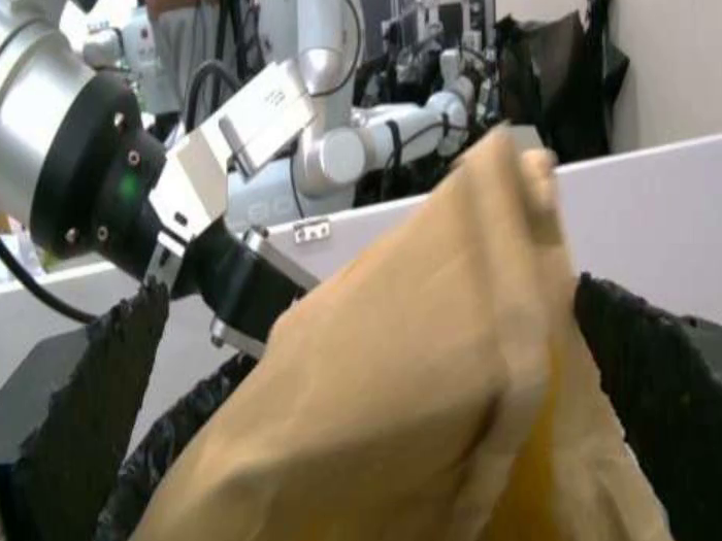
Pixel column 631, row 193 and pixel column 204, row 2: which of them is farther from the lens? Use a full sentence.
Between pixel column 204, row 2 and pixel column 631, row 193, the one that lies farther from the camera is pixel column 204, row 2.

what is distance of pixel column 191, row 60 to the camera
Use a full sentence.
The distance from the camera to pixel column 191, row 60 is 1.59 metres.

If I'm looking through this camera, how far away is pixel column 617, row 45? Use a full sentence.
From the viewpoint of this photo, pixel column 617, row 45 is 1.29 metres away.

